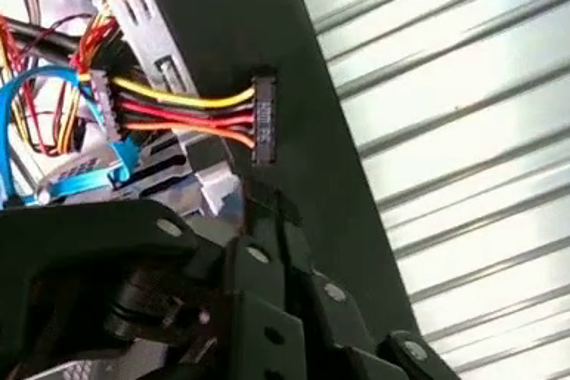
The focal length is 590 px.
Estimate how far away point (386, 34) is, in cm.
32.4
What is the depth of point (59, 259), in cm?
9.0
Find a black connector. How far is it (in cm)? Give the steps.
Pixel: (266, 86)
Edges: (264, 76), (264, 163)
Apparent size = 163 − 76 = 87 px
Real size ≈ 2.3 cm
Distance from the camera = focal length × real size / apparent size = 590 × 2.3 / 87 = 15.6 cm
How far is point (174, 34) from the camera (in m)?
0.160
